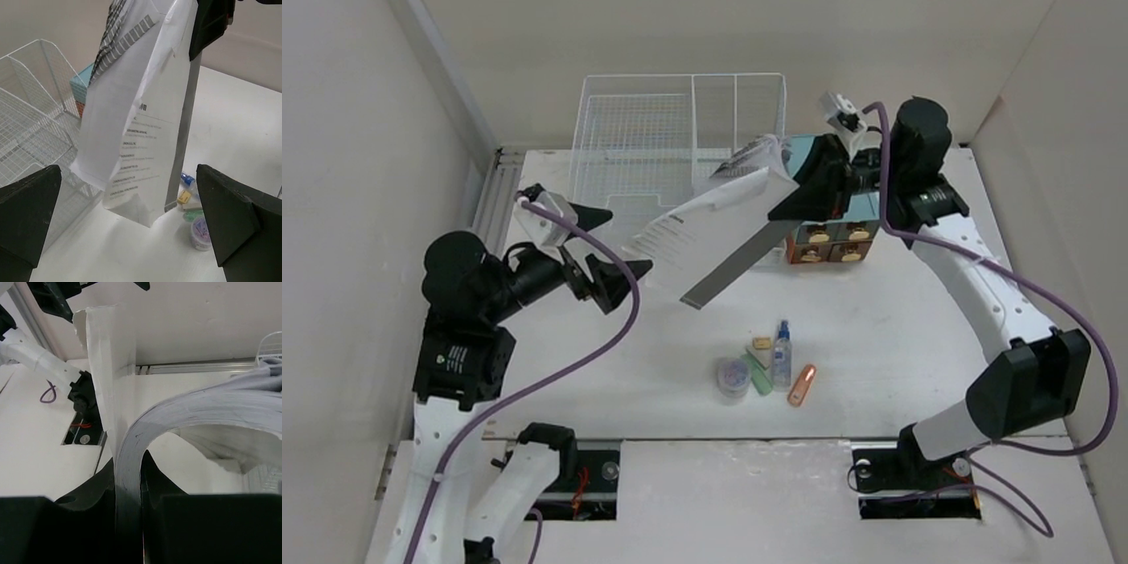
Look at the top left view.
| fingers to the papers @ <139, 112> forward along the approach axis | 0.06 metres |
